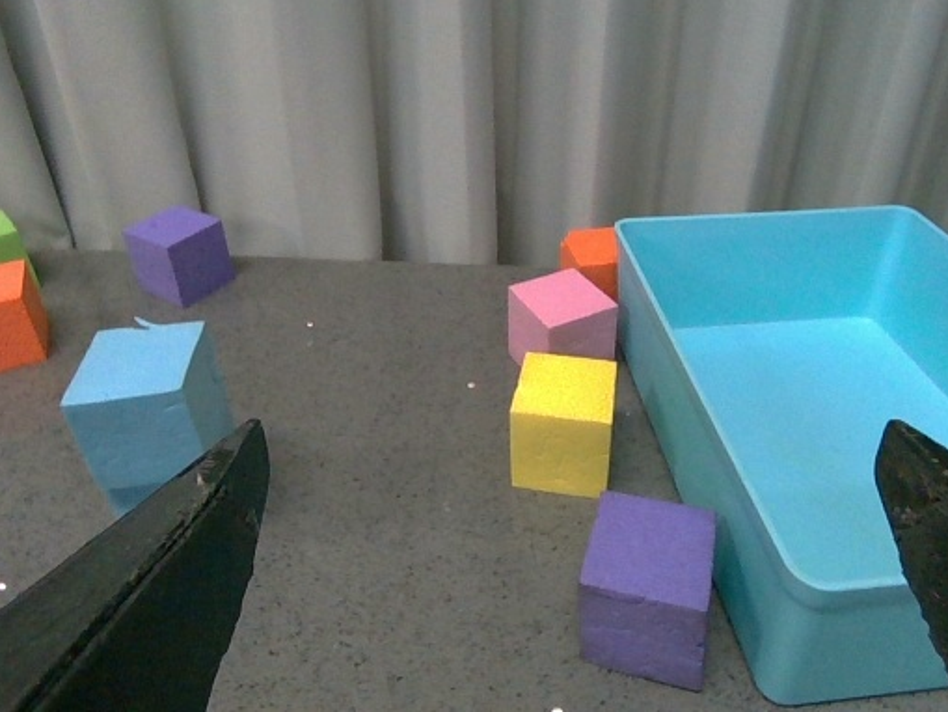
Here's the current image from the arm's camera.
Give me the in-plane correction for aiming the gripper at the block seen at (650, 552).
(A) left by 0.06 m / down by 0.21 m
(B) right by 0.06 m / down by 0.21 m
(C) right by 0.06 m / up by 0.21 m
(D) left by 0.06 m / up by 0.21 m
(B)
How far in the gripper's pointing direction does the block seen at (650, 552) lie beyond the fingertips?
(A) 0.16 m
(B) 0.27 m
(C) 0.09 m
(A)
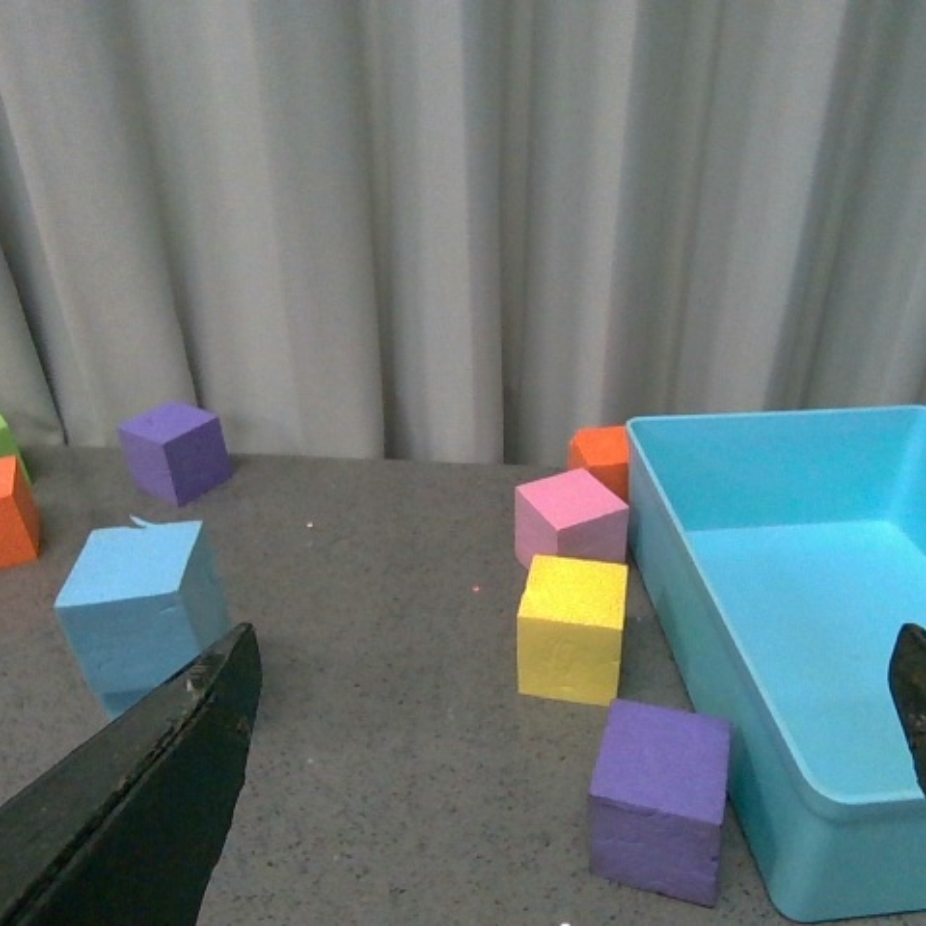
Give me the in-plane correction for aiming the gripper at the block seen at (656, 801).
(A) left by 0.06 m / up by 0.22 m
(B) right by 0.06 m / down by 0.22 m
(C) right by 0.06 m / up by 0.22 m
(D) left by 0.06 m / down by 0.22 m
(B)
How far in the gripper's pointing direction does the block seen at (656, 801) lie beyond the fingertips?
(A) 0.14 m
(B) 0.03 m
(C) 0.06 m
(A)
